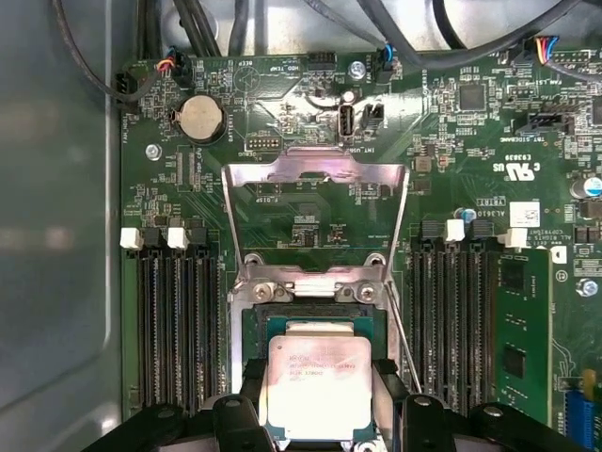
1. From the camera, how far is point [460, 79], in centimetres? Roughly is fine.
I'd say 17 cm.
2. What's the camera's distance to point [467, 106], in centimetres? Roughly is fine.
17 cm or so.
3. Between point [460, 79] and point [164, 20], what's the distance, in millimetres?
It's about 150 mm.
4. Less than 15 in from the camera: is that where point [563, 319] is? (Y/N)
Y
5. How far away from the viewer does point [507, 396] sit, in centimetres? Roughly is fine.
15 cm, roughly.
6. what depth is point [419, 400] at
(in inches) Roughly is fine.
Close to 4 in.
